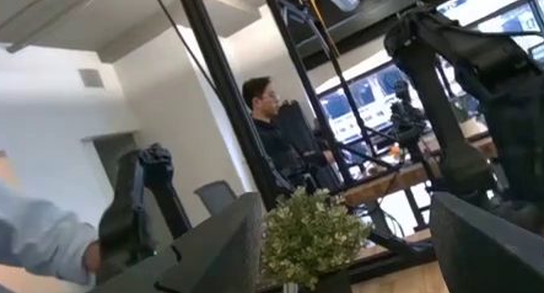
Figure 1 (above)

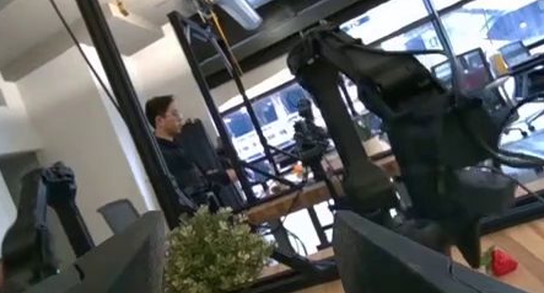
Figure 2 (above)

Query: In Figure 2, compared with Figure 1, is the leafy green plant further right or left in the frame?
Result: Left
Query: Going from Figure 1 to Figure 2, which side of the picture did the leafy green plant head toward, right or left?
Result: Left
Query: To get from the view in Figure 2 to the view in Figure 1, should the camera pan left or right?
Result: Left
